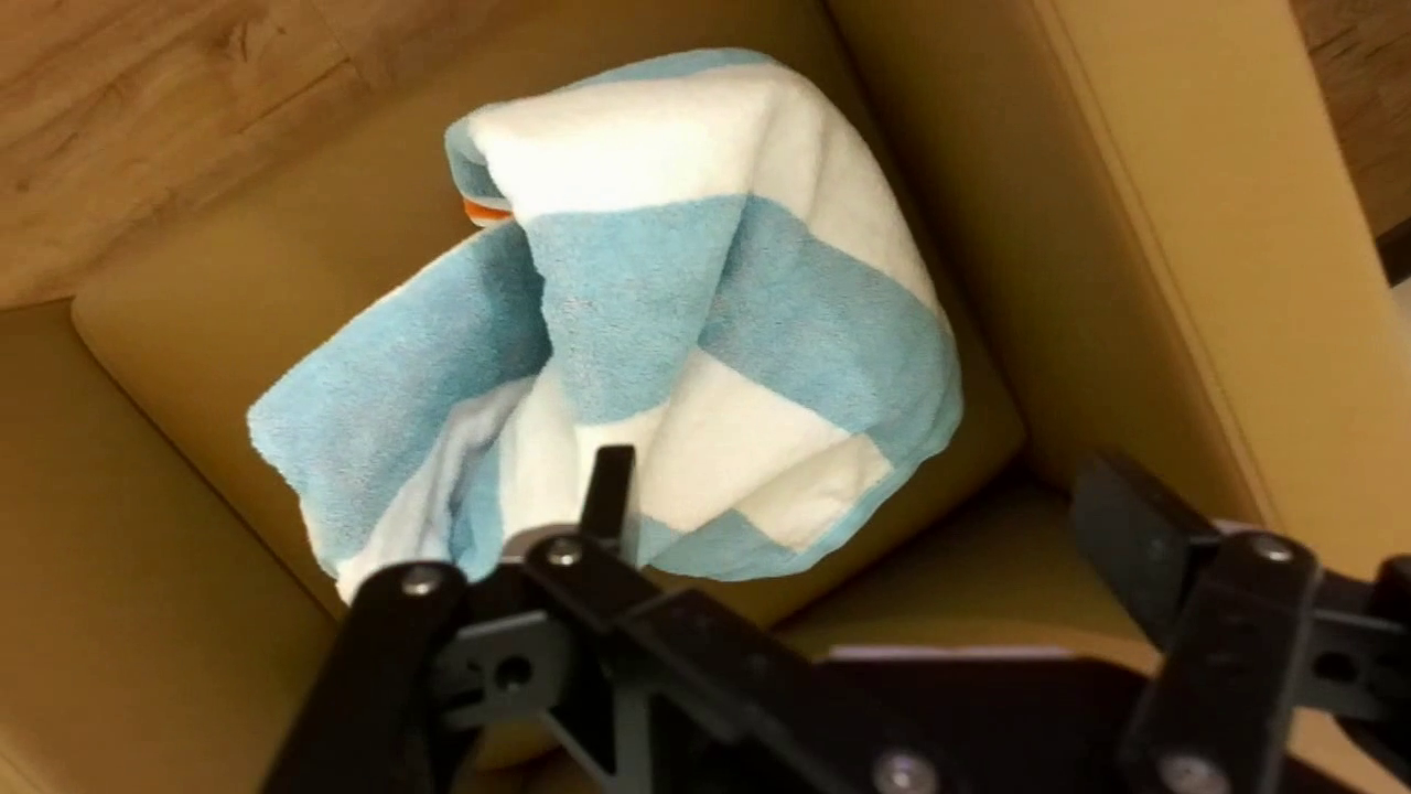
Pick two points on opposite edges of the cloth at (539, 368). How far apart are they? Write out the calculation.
Actual span ≈ 38.9 cm
Opposite edges: (254, 450), (922, 259)
Apparent span = √((922 − 254)² + (450 − 259)²) = 695 px
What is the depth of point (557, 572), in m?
0.111
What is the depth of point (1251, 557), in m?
0.115
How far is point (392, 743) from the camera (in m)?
0.081
